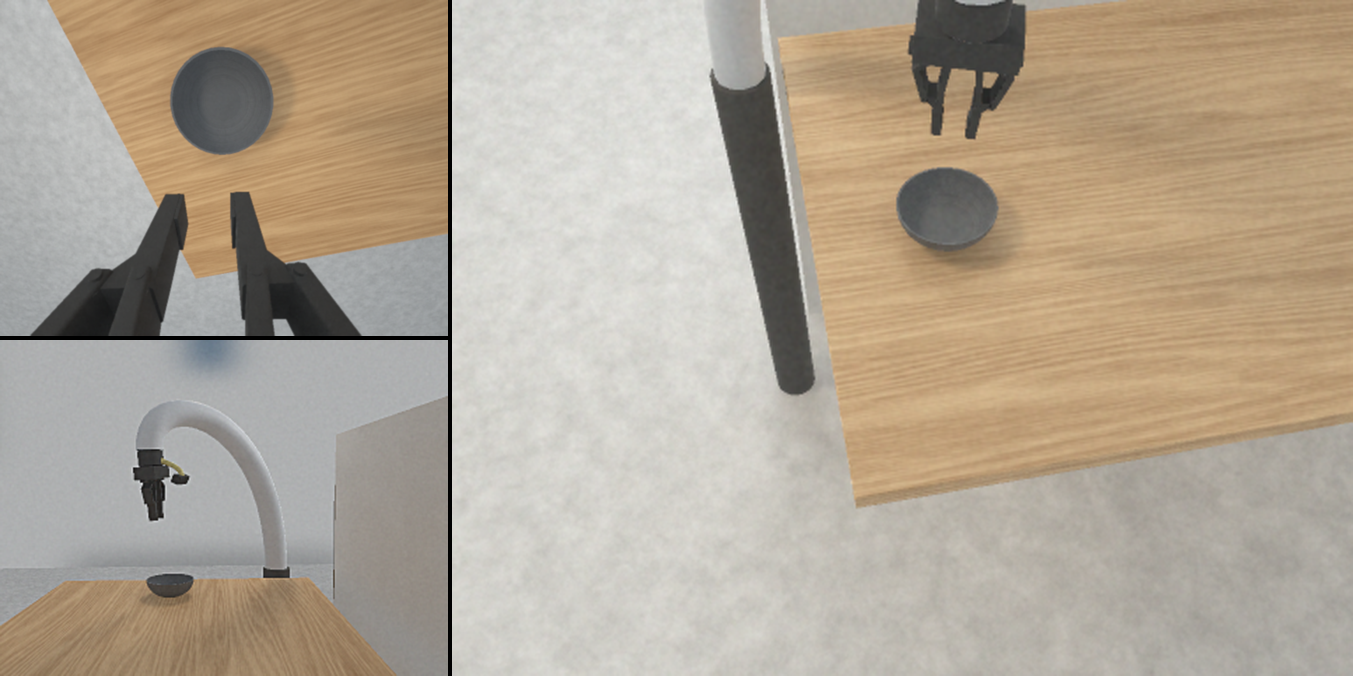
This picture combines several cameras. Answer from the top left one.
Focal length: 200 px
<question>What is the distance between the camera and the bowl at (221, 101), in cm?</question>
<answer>29.0 cm</answer>
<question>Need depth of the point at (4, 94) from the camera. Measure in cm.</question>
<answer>117.9 cm</answer>
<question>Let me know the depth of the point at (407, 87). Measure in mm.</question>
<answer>278 mm</answer>
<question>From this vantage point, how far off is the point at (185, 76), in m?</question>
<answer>0.257 m</answer>
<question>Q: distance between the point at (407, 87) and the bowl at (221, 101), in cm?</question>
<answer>26.0 cm</answer>
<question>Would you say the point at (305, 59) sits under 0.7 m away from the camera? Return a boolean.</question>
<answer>true</answer>
